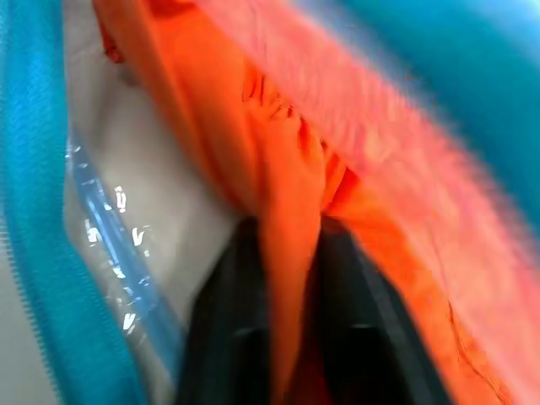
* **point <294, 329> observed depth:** 6.6 centimetres
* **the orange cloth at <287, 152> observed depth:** 8.3 centimetres
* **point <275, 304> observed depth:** 6.6 centimetres
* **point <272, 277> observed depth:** 6.6 centimetres
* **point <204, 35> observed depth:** 9.2 centimetres
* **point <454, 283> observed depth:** 9.6 centimetres
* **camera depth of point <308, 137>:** 9.3 centimetres
